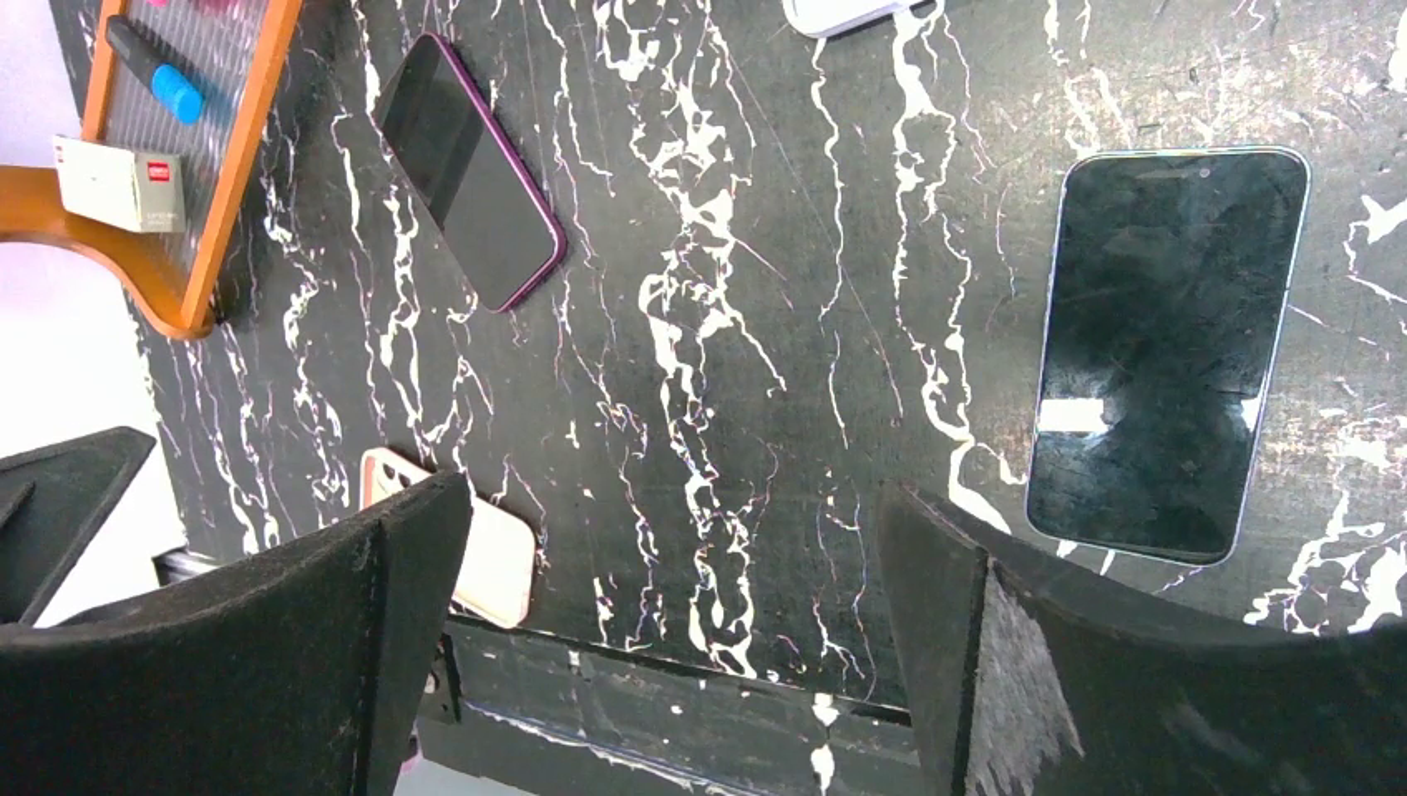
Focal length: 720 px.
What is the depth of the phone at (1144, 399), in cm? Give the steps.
True size ≈ 14.4 cm
Opposite edges: (1115, 547), (1193, 152)
Apparent size = √((1193 - 1115)² + (547 - 152)²) = 403 px
Distance from the camera = focal length × true size / apparent size = 720 × 14.4 / 403 = 25.7 cm
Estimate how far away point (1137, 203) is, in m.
0.247
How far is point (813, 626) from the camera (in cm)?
35.6
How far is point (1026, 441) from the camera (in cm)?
28.9
